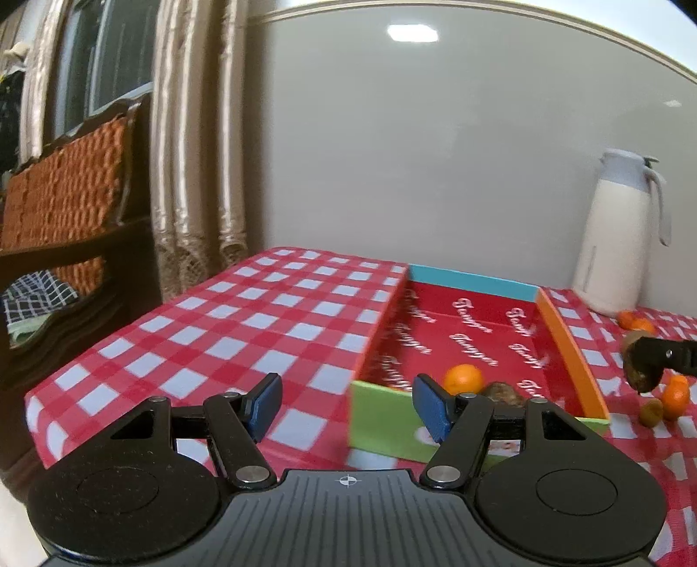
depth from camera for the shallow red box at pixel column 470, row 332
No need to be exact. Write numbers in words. Fourteen inches
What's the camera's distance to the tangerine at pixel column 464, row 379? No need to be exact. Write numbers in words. Nine inches
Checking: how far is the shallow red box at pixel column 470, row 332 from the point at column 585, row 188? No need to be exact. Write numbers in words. Sixteen inches
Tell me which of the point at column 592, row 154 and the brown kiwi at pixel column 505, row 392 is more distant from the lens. The point at column 592, row 154
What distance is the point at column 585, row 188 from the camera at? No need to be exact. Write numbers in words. Eighteen inches
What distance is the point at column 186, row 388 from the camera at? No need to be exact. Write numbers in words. Ten inches
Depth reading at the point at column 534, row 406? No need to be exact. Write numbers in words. Three inches
